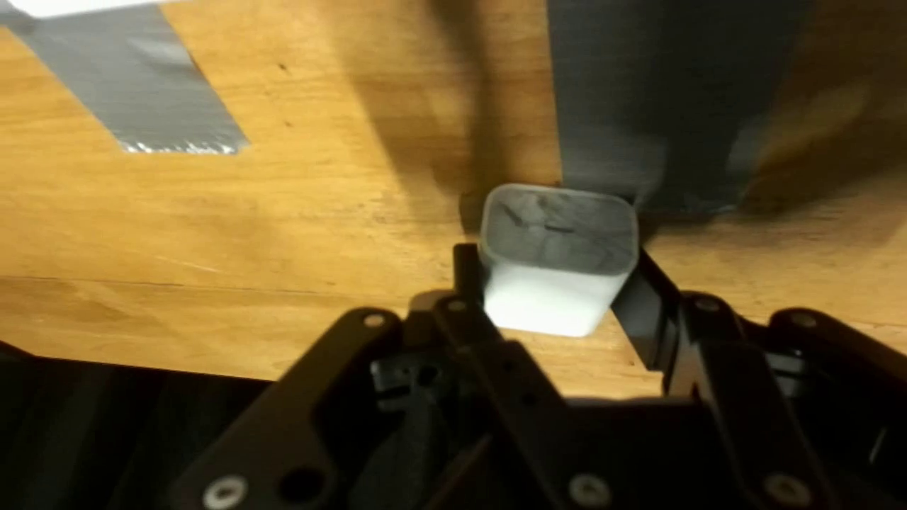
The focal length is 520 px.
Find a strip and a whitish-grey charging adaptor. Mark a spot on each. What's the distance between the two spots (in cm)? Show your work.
Strip: pixel (142, 76), depth ≈ 14.0 cm
Whitish-grey charging adaptor: pixel (546, 302), depth ≈ 15.1 cm
Offset across the image ≈ 12.6 cm
Depth offset = 15.1 - 14.0 = 1.1 cm
Distance = sqrt(offset across the image^2 + depth offset^2) = sqrt(12.6^2 + 1.1^2) = 12.6 cm
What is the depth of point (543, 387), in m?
0.086
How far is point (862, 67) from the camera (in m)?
0.105
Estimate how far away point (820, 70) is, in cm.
10.6
